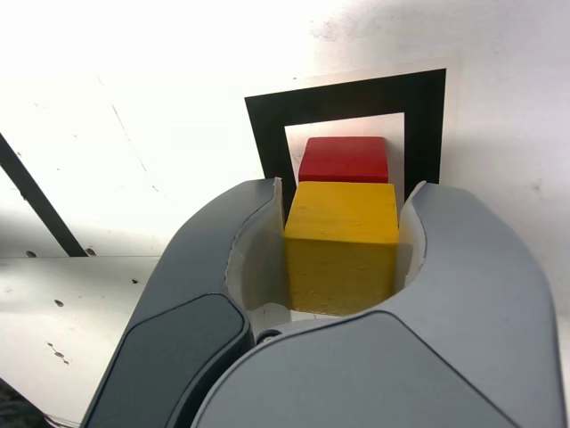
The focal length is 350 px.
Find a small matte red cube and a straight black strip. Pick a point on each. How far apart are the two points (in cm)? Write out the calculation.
Small matte red cube: at (353, 160), depth ≈ 16.2 cm
Straight black strip: at (40, 207), depth ≈ 26.2 cm
Offset across the image ≈ 21.8 cm
Depth offset = 26.2 - 16.2 = 10.0 cm
Straight-line distance = √(offset across the image² + depth offset²) = √(21.8² + 10.0²) = 24.0 cm
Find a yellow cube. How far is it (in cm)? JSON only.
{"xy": [341, 229], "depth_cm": 11.6}
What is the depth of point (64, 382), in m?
0.46
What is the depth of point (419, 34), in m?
0.15
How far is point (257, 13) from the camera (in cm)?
15.7
